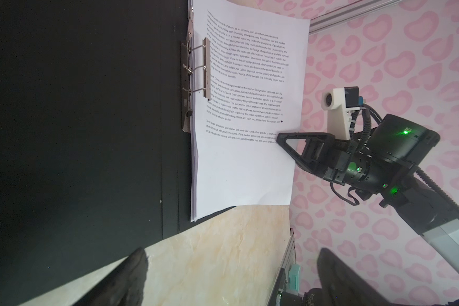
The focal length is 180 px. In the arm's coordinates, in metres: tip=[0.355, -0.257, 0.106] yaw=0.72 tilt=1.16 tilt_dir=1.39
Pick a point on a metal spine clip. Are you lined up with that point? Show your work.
Metal spine clip: at (187, 70)
Where the gripper would land if lowered vertically: (123, 235)
Gap right in the image ~ 0.054 m
Gap up in the image ~ 0.159 m
Image right, in the arm's axes = (cos(yaw), sin(yaw)) = (cos(0.72), sin(0.72)) = (0.752, 0.659)
Image up, in the arm's axes = (-sin(yaw), cos(yaw)) = (-0.659, 0.752)
Move = gap right * image right + gap up * image up = 0.054 * (0.752, 0.659) + 0.159 * (-0.659, 0.752) = (-0.064, 0.155) m
Target = tip + move = (0.355, -0.257) + (-0.064, 0.155) = (0.291, -0.102) m
Length of the move = sqrt((-0.064)**2 + 0.155**2) = 0.168 m
Lined up (within 0.02 m)? 0.168 >= 0.02, so no
